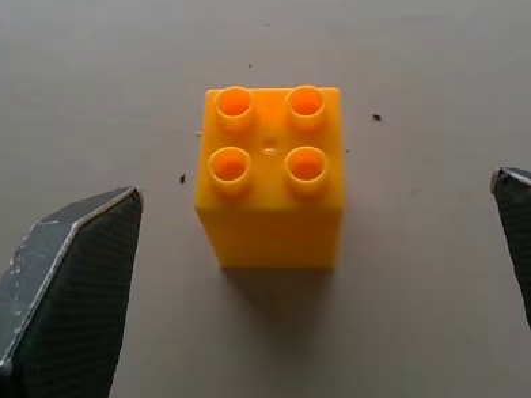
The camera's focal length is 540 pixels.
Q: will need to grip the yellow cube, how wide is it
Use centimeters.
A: I'd put it at 3.1 cm.
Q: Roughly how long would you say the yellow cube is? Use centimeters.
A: Roughly 4.6 cm at its longest.
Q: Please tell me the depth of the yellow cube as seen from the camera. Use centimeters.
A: That's 11.5 cm.
